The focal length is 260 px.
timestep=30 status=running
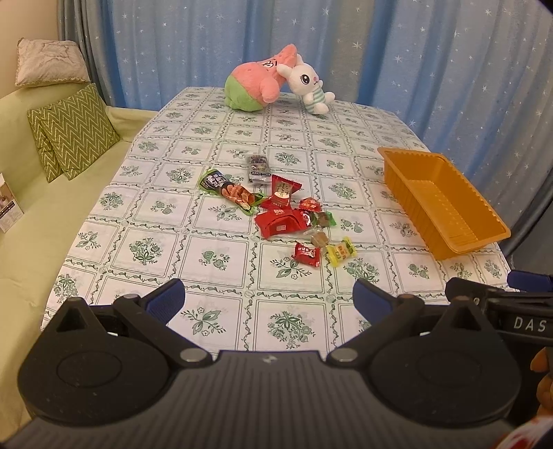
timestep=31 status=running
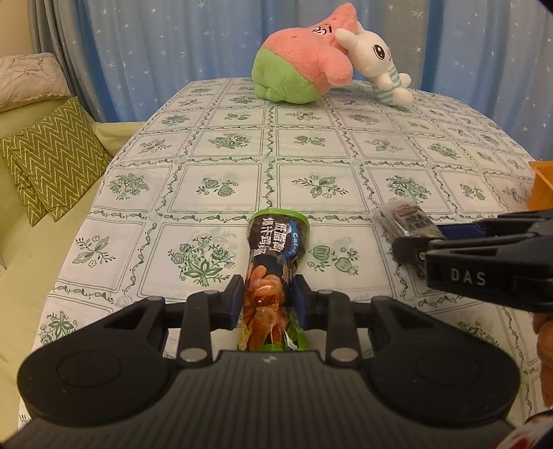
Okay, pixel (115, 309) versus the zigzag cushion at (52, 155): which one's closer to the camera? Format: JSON {"estimate": "pixel (115, 309)"}
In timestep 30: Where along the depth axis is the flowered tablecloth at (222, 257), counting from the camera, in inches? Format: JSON {"estimate_in": 13.0}
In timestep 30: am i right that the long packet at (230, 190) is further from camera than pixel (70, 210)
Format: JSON {"estimate": false}
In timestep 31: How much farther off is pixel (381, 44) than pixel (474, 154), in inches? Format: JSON {"estimate_in": 2.0}
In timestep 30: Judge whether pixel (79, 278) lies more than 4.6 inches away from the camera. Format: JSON {"estimate": true}
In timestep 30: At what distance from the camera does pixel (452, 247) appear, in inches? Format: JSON {"estimate_in": 11.5}
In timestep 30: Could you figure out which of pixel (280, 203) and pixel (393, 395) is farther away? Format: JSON {"estimate": "pixel (280, 203)"}
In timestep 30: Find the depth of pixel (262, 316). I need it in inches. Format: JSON {"estimate_in": 11.0}
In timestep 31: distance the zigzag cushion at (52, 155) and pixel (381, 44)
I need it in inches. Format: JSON {"estimate_in": 39.9}
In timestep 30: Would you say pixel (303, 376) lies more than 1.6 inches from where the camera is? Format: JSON {"estimate": true}
